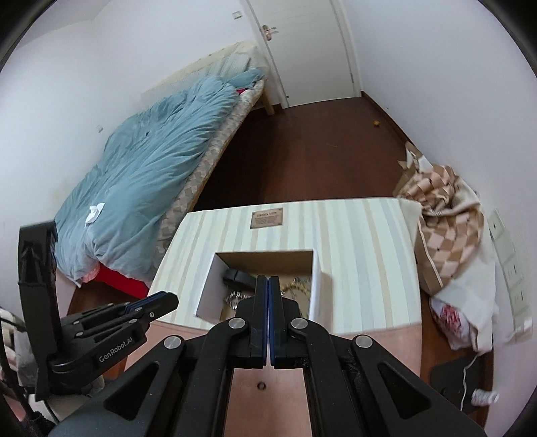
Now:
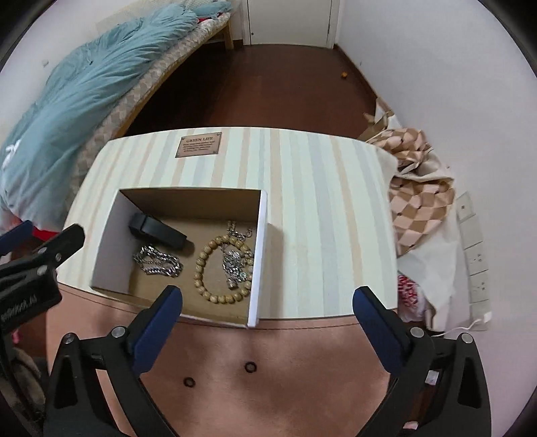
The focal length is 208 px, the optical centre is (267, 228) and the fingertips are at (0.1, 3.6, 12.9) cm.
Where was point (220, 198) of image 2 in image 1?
[287, 257]
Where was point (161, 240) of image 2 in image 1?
[249, 285]
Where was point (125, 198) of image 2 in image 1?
[219, 258]
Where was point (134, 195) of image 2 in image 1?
[225, 256]
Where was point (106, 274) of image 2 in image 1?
[205, 310]
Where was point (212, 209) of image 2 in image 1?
[283, 265]
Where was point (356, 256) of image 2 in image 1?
[385, 287]
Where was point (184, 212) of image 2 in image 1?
[261, 267]
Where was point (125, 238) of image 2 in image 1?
[219, 287]
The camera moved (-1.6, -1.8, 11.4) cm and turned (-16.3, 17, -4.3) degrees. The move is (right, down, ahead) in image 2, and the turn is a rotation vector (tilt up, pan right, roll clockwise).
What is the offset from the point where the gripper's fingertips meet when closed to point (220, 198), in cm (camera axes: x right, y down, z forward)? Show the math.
Match in image 1: (287, 257)
Lens distortion: small
With the camera's turn undone = (287, 257) rotated by (16.3, -17, 4.3) degrees = (224, 196)
Shift in x = 224 - 220 = 4 px, too small to triangulate
Depth: about 20.5 cm
Right of the camera = (x - centre x) * depth / focal length = (220 - 267) * 20.5 / 208 = -4.6 cm
Down from the camera = (y - centre y) * depth / focal length = (198 - 228) * 20.5 / 208 = -3.0 cm
From the fingertips = (right, down, depth) - fingertips = (-4.6, -3.0, 20.5) - (0.1, 3.6, 12.9) = (-4.7, -6.6, 7.6) cm
Is that point where the fingertips would close? no
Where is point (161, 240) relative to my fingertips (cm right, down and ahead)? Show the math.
Match in image 1: (249, 285)
Lens distortion: too large to triangulate
Depth: about 20.5 cm
Right of the camera: about -11.4 cm
Down from the camera: about 1.3 cm
From the fingertips = (right, down, depth) - fingertips = (-11.4, 1.3, 20.5) - (0.1, 3.6, 12.9) = (-11.5, -2.3, 7.6) cm
Is that point where the fingertips would close? no
